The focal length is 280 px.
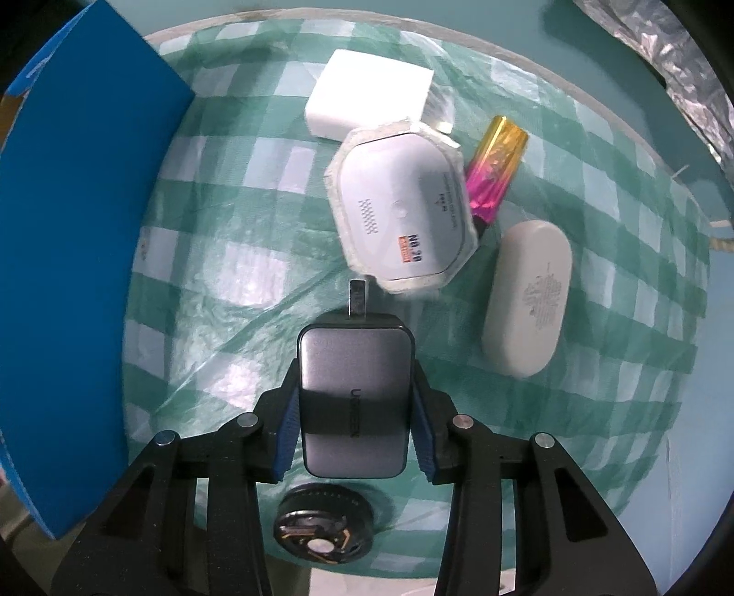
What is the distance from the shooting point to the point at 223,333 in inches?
5.29

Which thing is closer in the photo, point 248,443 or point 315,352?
point 248,443

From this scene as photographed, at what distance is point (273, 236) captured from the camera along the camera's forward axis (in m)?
0.13

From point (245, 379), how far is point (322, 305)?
2.26 inches

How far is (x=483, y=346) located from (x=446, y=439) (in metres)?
0.06

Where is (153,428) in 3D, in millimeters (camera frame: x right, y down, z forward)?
(-136, 88, 138)

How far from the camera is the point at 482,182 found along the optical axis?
11.7 cm

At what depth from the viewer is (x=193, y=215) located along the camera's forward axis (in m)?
0.13

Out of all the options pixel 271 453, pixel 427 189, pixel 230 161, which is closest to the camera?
pixel 271 453

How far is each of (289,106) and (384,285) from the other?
11.2cm

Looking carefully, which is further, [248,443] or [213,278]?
[213,278]

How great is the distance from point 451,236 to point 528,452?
0.08m

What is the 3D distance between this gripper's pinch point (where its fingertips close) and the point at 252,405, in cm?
6.0

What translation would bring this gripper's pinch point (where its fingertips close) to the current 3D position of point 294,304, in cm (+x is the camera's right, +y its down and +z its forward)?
(-3.0, -3.3, 0.3)

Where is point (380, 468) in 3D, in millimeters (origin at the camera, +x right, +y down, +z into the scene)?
(9, 66, 94)

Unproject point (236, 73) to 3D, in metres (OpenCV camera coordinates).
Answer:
(-0.076, -0.142, 0.126)

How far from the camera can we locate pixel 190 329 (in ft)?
0.44

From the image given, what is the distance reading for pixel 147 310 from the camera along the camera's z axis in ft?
0.44

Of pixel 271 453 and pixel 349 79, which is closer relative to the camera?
pixel 271 453

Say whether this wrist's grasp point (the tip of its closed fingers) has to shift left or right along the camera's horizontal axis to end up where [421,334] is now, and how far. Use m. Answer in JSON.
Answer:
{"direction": "right", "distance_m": 0.030}

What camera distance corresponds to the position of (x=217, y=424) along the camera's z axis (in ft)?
0.45

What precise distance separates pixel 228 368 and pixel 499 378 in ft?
0.47

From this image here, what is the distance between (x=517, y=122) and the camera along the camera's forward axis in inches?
4.82

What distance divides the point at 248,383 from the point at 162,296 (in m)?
0.07

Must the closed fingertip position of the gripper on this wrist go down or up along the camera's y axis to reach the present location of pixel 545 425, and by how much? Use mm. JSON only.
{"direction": "down", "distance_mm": 41}

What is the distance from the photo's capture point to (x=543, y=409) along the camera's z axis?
12.9cm

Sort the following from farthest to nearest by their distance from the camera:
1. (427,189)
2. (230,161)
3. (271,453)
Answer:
1. (230,161)
2. (427,189)
3. (271,453)
